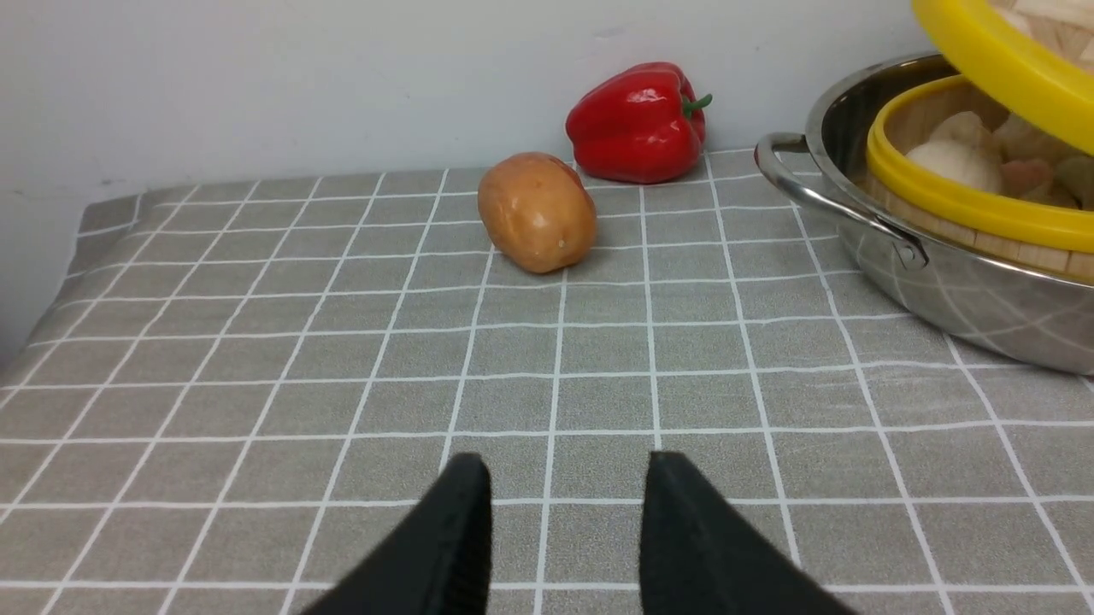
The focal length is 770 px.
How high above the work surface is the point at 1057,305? 6.1 cm
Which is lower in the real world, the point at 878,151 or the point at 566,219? the point at 566,219
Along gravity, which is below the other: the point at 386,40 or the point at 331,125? the point at 331,125
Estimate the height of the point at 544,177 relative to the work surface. 5.4 cm
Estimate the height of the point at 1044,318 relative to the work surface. 5.0 cm
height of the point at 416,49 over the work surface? 8.6 cm
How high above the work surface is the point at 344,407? 0.0 cm
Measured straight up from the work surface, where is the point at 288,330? 0.0 cm
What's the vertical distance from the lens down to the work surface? 24.9 cm
